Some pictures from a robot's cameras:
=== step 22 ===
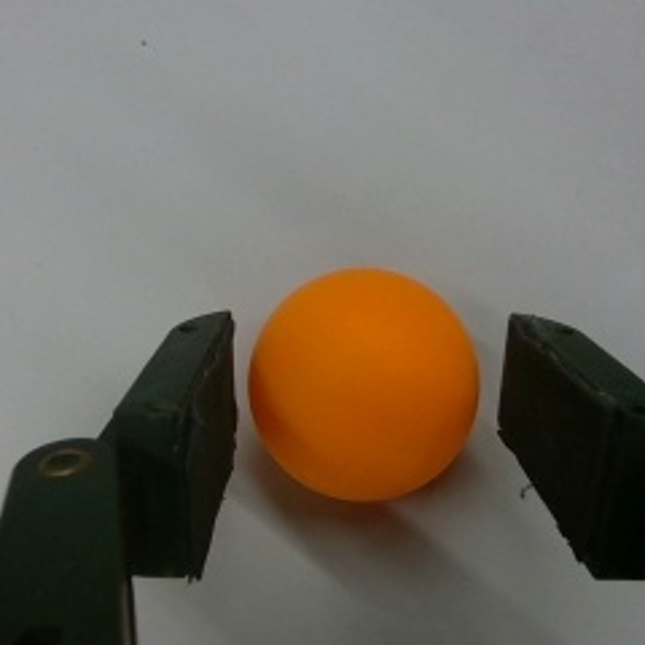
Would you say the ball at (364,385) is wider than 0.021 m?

yep

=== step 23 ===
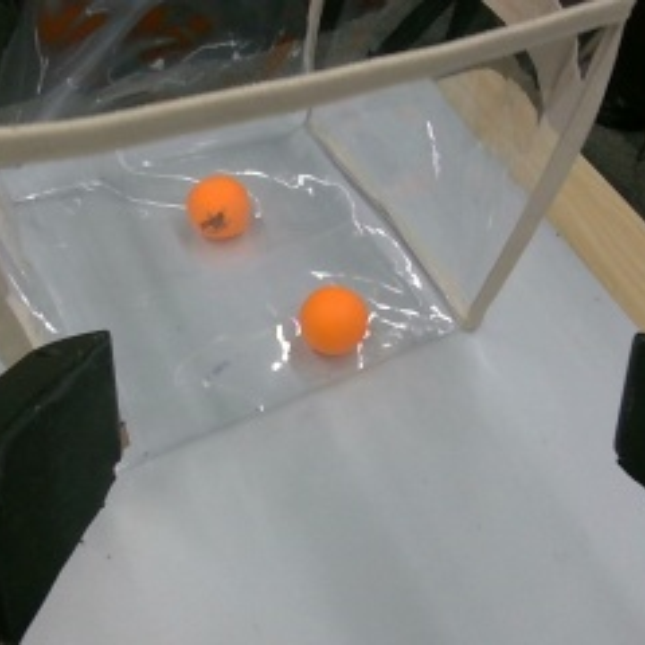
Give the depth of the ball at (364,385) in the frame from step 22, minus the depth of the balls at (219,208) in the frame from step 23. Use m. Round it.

-0.31 m

